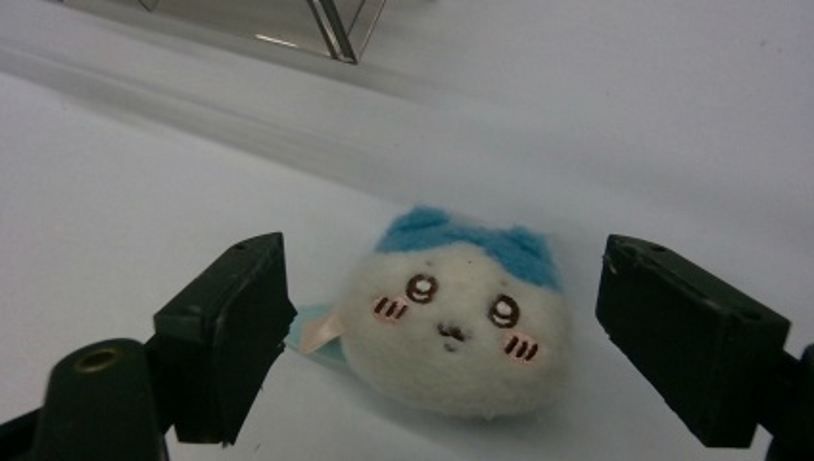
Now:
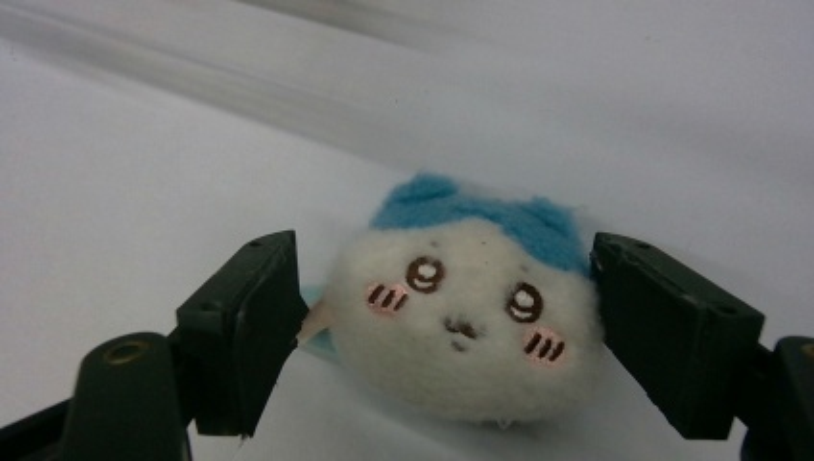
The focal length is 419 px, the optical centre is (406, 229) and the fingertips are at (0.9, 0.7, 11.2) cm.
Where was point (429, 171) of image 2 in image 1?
[424, 205]
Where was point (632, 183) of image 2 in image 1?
[597, 214]
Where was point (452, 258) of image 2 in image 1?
[444, 275]
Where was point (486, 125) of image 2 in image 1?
[474, 166]
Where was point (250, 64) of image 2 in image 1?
[268, 112]
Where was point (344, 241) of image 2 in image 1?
[353, 262]
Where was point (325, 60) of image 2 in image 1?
[334, 109]
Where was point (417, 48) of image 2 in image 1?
[416, 101]
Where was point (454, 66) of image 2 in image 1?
[447, 116]
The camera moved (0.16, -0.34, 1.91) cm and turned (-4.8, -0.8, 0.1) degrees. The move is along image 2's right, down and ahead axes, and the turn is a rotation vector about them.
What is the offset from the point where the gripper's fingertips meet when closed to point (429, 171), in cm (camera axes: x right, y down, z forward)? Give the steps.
Match in image 1: (424, 205)
Lens distortion: small
Without the rotation = (424, 205) rotated by (4.8, 0.8, -0.1) degrees = (430, 169)
Parallax in y = 169 - 171 = -2 px, too small to triangulate
Estimated depth ~ 12.8 cm
Right of the camera = (x - centre x) * depth / focal length = (429 - 406) * 12.8 / 419 = 0.7 cm
Down from the camera = (y - centre y) * depth / focal length = (171 - 229) * 12.8 / 419 = -1.8 cm
Offset = (right, down, depth) - fingertips = (0.7, -1.8, 12.8) - (0.9, 0.7, 11.2) = (-0.2, -2.5, 1.6) cm
Between the fingers? no
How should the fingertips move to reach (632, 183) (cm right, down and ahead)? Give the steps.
Match in image 1: (597, 214)
Lens distortion: small
Without the rotation = (597, 214) rotated by (4.8, 0.8, -0.1) degrees = (605, 178)
Parallax in x = 605 - 632 = -27 px
Pixels from centre = 605 - 406 = 199 px
Depth = (focal length * move right - pixels from centre * move ahead) / parallax = (419 * 0.16 - 199 * 1.91) / (-27) = (67.04 - 380.09) / (-27) = -313.05 / (-27) = 11.6 cm
Right of the camera = (x - centre x) * depth / focal length = (632 - 406) * 11.6 / 419 = 6.3 cm
Down from the camera = (y - centre y) * depth / focal length = (183 - 229) * 11.6 / 419 = -1.3 cm
Offset = (right, down, depth) - fingertips = (6.3, -1.3, 11.6) - (0.9, 0.7, 11.2) = (5.4, -2.0, 0.4) cm
Between the fingers? no
